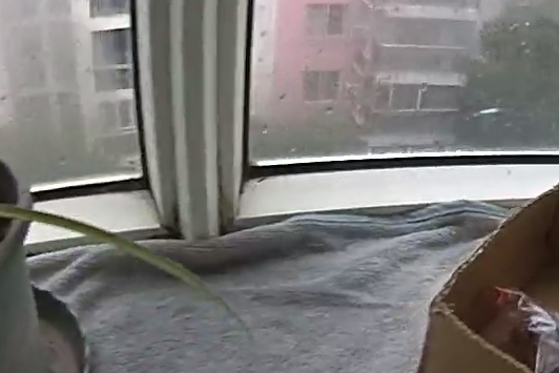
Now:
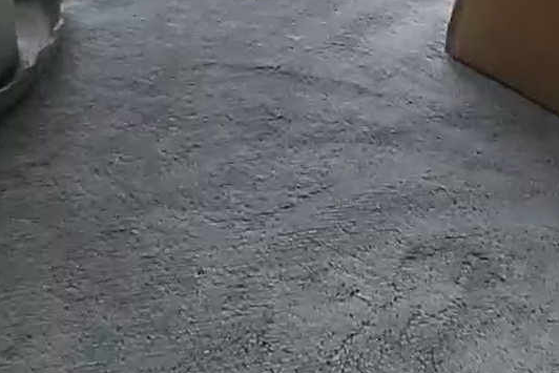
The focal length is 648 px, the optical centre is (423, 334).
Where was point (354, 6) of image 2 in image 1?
[338, 338]
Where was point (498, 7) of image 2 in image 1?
[456, 369]
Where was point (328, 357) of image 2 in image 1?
out of view
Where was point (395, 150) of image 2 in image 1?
out of view
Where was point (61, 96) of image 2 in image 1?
out of view
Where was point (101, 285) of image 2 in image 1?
out of view
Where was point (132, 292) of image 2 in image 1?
out of view
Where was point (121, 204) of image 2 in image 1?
out of view
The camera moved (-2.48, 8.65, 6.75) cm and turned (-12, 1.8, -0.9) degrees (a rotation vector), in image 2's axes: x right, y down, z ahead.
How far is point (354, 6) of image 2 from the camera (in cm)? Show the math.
Same point in image 1: (338, 338)
Lens distortion: too large to triangulate
Depth ≈ 28.8 cm
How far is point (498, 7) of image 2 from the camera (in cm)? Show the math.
Same point in image 1: (456, 369)
Lens distortion: too large to triangulate
Depth ≈ 24.2 cm
